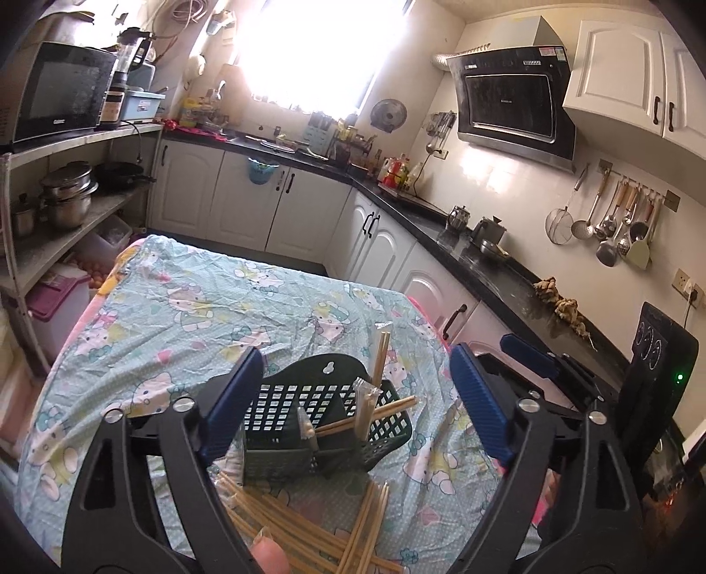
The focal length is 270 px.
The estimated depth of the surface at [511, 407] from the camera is 7.5 cm.
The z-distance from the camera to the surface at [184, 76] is 115.5 cm.
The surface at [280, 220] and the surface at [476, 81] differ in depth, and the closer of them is the surface at [476, 81].
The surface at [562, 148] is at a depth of 82.5 cm.
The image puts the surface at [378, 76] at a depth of 176.2 cm.
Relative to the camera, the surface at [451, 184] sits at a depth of 166.4 cm.
